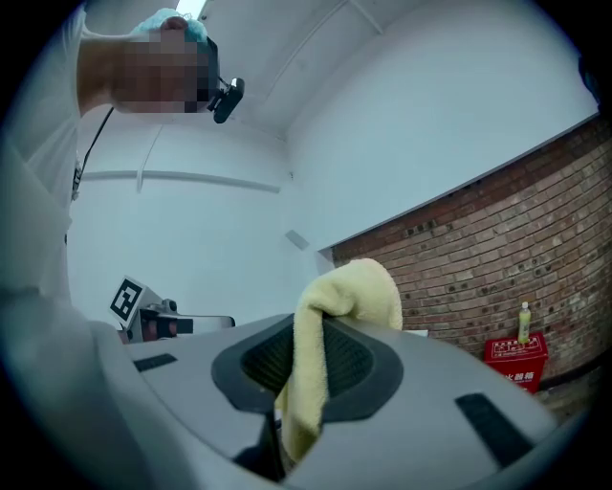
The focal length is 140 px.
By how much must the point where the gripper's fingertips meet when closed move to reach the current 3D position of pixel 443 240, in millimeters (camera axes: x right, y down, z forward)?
(812, -70, 580)

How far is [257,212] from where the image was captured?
4.102 feet

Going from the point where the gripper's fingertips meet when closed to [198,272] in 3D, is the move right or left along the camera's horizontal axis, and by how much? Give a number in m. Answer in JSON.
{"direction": "left", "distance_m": 0.732}

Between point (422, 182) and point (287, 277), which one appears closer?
point (422, 182)

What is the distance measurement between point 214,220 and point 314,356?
47.07 inches

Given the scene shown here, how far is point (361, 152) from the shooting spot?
93.9cm

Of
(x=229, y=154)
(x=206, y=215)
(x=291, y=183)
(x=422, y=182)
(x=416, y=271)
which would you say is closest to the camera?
(x=422, y=182)

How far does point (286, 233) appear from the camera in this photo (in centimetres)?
132.2

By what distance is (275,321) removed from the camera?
0.091m

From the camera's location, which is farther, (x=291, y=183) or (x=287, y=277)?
(x=291, y=183)

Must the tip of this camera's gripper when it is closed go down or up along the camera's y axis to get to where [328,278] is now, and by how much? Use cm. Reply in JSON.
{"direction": "up", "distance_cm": 2.7}

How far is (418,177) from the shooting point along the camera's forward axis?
66.9 centimetres

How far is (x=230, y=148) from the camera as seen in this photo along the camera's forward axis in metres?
1.238

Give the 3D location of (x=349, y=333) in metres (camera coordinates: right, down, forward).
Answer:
(0.023, 0.051, 0.073)

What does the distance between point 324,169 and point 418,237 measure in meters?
0.943

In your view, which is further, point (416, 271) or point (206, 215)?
point (206, 215)

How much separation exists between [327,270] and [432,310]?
0.883 metres

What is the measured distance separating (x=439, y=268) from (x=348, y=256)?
2.290 feet

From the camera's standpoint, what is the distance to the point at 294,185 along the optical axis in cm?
157.0

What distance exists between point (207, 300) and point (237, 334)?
1.025 m

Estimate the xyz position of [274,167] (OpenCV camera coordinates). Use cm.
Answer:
(-37.7, -84.9, 150.7)

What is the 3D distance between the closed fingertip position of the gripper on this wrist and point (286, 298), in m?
1.114

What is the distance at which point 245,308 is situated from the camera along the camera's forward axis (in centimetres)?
93.3

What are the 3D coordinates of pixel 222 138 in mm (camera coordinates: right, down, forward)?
(-916, -1120, 1215)

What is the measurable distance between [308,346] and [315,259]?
120.0cm

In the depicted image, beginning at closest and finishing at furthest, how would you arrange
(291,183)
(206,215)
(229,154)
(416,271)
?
(416,271)
(206,215)
(229,154)
(291,183)

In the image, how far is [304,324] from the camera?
0.090m
